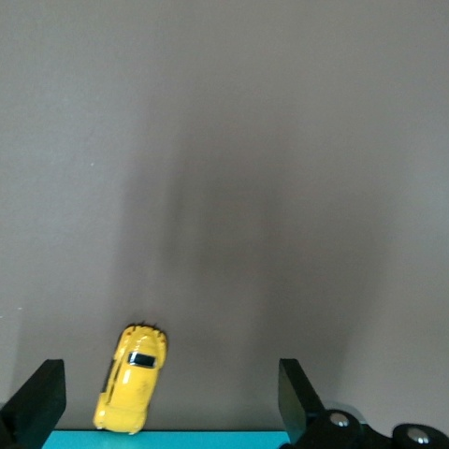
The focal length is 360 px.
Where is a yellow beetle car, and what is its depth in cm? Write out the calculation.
Pixel: (139, 357)
Edge pixels: (115, 430), (149, 325)
Size in pixels = sqrt((149 - 115)^2 + (430 - 325)^2) = 110 px
Actual size: about 10.6 cm
Depth = focal length * actual size / size in pixels = 360 * 10.6 / 110 = 34.7 cm
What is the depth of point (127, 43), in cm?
30.8
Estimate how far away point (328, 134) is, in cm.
35.4
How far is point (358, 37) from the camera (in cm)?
34.4
